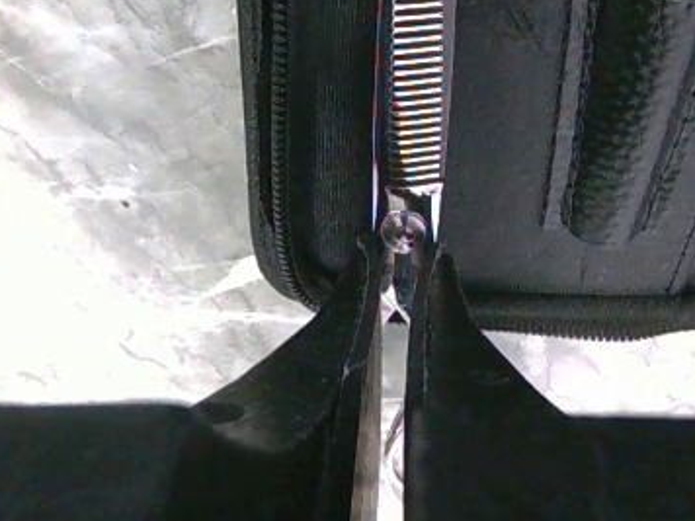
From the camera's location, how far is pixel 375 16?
128 millimetres

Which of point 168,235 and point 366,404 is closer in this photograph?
point 366,404

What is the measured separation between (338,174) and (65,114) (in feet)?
0.167

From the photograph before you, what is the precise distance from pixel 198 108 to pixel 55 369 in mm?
82

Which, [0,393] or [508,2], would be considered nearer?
[508,2]

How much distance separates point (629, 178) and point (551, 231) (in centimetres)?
2.2

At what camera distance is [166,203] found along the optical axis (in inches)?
6.20

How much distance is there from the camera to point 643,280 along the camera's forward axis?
16.9 centimetres

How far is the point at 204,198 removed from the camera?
0.513ft

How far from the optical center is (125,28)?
0.132 meters

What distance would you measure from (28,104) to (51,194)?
0.020 meters

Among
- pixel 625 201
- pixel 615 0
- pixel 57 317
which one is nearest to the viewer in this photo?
pixel 615 0

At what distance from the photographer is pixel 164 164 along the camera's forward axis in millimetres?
151

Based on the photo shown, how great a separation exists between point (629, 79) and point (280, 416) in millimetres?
90

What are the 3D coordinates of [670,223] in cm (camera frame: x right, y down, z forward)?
(6.8, -0.8, 15.6)

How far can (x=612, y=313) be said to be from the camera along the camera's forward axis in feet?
0.562

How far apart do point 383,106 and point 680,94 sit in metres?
0.054

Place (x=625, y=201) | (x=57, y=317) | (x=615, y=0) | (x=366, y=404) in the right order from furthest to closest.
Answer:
(x=57, y=317) > (x=625, y=201) > (x=615, y=0) > (x=366, y=404)

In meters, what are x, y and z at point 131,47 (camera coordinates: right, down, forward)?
(-0.037, -0.037, 0.135)

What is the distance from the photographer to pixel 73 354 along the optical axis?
0.612 feet

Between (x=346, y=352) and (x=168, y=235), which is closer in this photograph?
(x=346, y=352)

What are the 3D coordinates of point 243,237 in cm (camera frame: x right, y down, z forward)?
(-2.1, -0.5, 16.3)

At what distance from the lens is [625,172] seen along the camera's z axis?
143 millimetres
